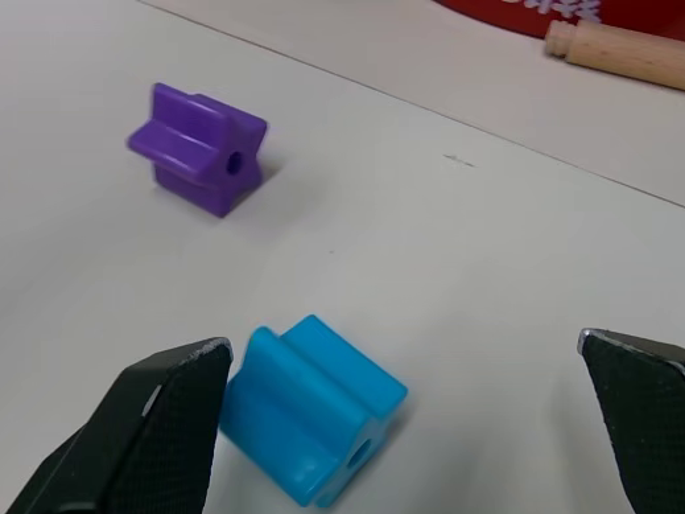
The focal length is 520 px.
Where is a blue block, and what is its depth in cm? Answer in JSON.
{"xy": [308, 408], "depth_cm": 9.7}
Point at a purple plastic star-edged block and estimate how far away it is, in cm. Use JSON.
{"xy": [202, 144], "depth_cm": 15.1}
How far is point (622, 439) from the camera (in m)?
0.088
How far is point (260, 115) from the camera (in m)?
0.199
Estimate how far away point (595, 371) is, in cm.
9.8
